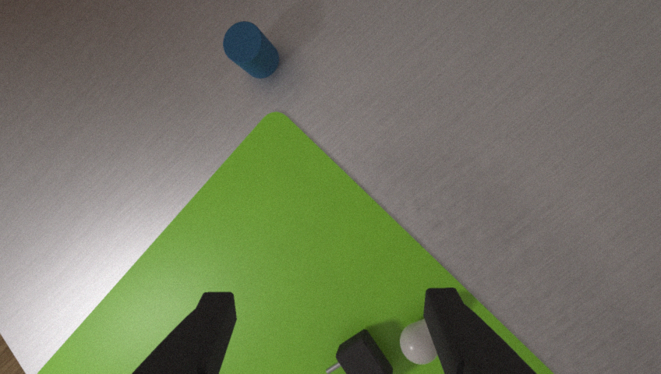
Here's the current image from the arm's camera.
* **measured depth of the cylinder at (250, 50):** 28 cm
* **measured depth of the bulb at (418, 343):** 26 cm
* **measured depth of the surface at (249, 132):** 32 cm
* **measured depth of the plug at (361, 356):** 27 cm
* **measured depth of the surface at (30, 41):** 37 cm
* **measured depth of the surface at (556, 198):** 27 cm
